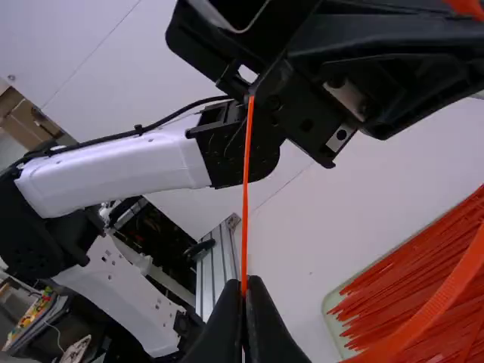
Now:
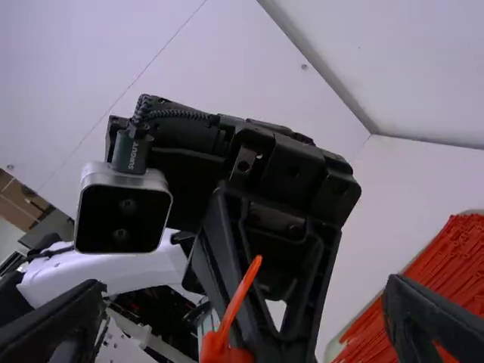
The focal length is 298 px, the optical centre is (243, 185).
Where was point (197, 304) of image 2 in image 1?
[199, 241]
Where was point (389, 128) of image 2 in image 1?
hidden
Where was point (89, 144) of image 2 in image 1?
[97, 61]
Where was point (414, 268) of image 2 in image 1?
[433, 230]
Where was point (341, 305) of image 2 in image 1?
[346, 259]
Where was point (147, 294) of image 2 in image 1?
[151, 227]
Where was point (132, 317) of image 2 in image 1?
[135, 247]
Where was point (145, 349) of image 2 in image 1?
[146, 276]
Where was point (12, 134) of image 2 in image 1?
[12, 39]
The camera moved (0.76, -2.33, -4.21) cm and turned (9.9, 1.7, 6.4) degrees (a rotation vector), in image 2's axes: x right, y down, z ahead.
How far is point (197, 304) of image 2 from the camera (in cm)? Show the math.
Match in image 1: (199, 241)
Lens distortion: small
Corrected for the turn = (199, 241) rotated by (-9.9, -1.7, -6.4) degrees = (197, 302)
Parallax in y = 302 − 304 = -2 px, too small to triangulate
Estimated depth ≈ 92.5 cm
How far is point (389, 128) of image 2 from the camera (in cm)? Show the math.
Match in image 1: hidden, so can't triangulate
Estimated depth ≈ 85.7 cm
